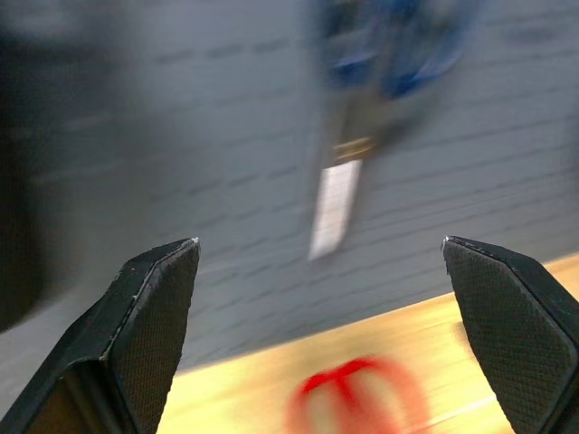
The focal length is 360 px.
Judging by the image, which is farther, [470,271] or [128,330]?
[470,271]

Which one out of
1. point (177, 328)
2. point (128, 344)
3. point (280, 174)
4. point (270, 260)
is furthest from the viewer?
point (270, 260)

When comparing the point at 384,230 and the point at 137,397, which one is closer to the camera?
the point at 137,397

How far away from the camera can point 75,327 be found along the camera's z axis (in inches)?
2.51

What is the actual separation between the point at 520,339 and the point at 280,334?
31.3cm

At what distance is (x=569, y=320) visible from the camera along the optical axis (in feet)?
0.20

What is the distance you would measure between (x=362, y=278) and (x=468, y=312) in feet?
0.89

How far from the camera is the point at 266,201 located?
27.4 centimetres

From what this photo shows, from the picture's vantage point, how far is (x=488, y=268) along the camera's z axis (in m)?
0.08

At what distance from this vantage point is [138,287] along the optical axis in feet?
0.23

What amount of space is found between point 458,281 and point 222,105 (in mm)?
181

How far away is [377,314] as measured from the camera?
0.39 m

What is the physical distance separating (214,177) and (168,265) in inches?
6.89

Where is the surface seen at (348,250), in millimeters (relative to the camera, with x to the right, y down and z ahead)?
(58, 30, 331)

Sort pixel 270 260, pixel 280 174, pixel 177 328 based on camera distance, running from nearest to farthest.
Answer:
1. pixel 177 328
2. pixel 280 174
3. pixel 270 260

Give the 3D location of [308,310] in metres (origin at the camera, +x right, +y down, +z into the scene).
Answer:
(0.023, 0.092, 0.358)

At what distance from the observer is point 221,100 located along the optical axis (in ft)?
0.74

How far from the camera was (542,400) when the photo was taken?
2.53 inches

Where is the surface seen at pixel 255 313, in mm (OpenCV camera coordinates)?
(-29, 89, 337)

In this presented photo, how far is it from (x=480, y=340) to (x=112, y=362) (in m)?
0.08

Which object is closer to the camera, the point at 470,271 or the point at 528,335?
the point at 528,335

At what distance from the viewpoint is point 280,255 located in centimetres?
30.9

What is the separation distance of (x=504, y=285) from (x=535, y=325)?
11mm
